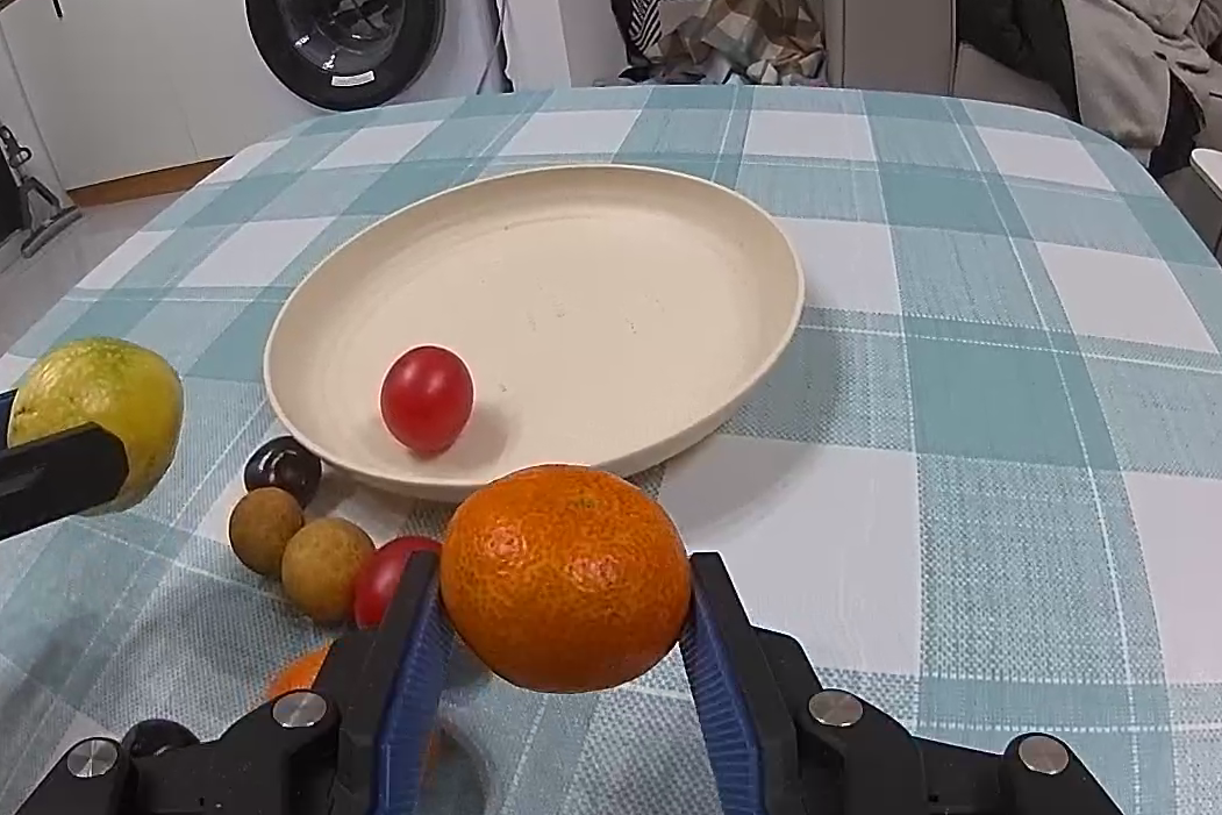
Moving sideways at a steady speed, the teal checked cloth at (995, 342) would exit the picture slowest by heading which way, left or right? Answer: left
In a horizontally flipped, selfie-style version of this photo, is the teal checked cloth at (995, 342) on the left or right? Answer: left
